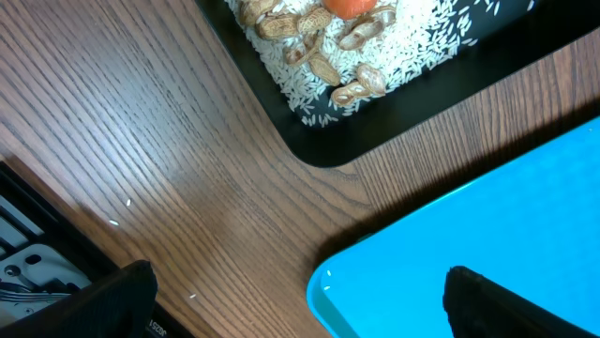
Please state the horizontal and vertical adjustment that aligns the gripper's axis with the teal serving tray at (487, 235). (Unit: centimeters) Right by 15.9 centimeters, down by 9.1 centimeters
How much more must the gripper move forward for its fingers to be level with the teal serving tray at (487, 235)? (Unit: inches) 5.4 inches
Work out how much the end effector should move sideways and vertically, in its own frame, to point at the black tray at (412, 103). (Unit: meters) Right by 0.066 meters, up by 0.029 meters
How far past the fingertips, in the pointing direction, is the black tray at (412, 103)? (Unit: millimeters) 106 millimeters
